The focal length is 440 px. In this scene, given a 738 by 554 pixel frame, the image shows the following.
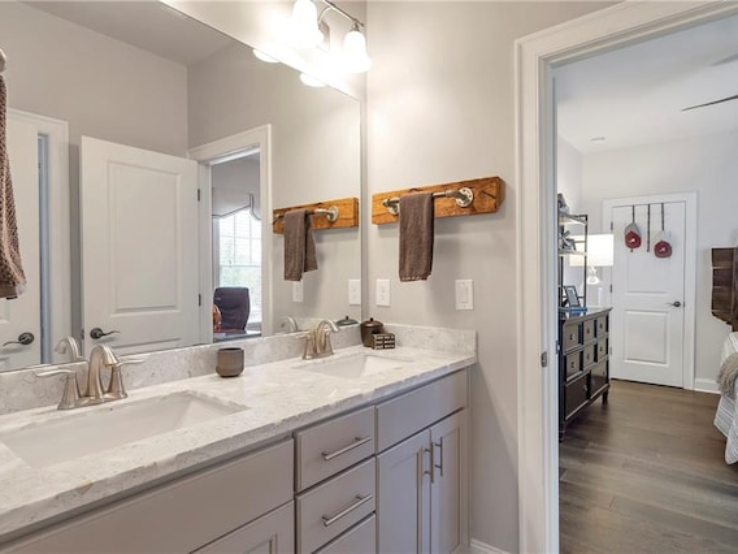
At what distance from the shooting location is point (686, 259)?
4445 mm

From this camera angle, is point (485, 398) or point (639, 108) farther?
point (639, 108)

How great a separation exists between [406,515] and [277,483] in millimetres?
611

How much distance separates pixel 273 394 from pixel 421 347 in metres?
0.88

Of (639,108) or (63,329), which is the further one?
(639,108)

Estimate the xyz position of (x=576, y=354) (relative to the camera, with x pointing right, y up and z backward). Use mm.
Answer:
(1548, -577, -3208)

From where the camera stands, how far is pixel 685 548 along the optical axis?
75.2 inches

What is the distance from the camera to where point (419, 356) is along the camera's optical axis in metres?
1.82

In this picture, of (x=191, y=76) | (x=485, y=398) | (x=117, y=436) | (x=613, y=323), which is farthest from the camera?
(x=613, y=323)

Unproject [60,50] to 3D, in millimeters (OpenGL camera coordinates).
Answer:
(-857, 631, -1236)

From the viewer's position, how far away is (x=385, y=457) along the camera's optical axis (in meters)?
1.36

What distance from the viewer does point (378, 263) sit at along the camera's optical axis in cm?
214

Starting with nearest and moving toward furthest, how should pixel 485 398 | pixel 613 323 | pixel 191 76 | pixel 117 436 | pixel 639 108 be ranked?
1. pixel 117 436
2. pixel 191 76
3. pixel 485 398
4. pixel 639 108
5. pixel 613 323

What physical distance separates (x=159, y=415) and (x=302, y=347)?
27.6 inches

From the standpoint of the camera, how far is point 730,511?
218 centimetres

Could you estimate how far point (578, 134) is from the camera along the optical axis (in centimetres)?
434

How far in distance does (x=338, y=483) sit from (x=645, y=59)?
3.13 meters

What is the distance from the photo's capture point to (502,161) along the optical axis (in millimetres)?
1731

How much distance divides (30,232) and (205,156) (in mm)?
597

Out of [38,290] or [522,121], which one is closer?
[38,290]

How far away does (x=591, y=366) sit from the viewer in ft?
11.7

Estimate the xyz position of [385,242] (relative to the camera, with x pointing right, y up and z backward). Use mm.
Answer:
(81, 167, -2116)

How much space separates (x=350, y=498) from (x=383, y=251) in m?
1.16
